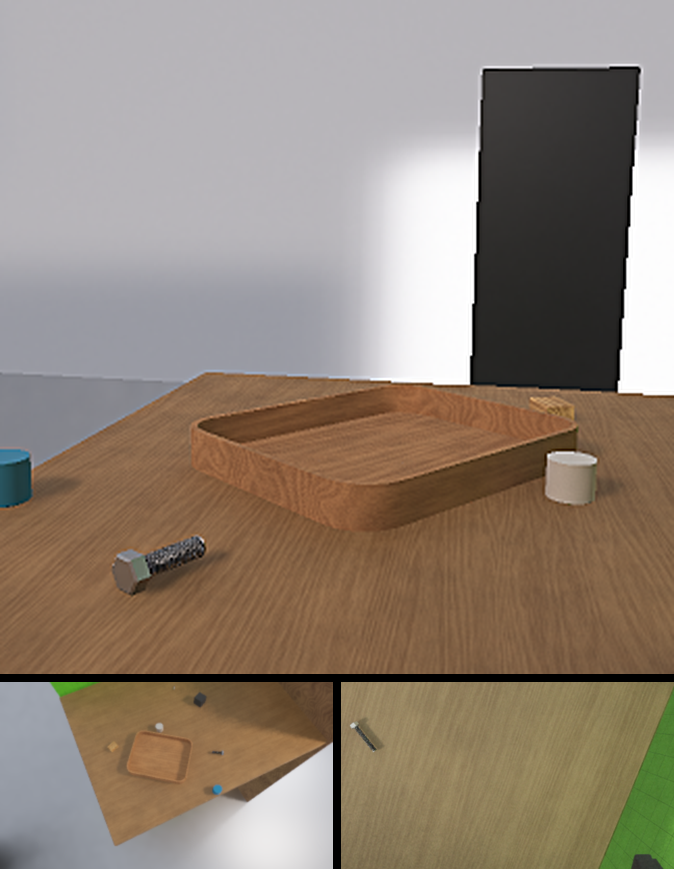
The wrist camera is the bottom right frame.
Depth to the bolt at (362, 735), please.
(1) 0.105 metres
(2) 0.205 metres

2

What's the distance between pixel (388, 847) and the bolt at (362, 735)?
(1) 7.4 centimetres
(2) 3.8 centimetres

1

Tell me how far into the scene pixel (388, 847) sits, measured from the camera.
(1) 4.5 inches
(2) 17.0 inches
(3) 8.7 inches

3

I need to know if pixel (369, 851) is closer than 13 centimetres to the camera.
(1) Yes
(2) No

2

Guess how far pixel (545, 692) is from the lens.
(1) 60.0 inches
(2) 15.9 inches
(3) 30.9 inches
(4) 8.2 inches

4

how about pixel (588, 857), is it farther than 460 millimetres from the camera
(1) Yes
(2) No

2

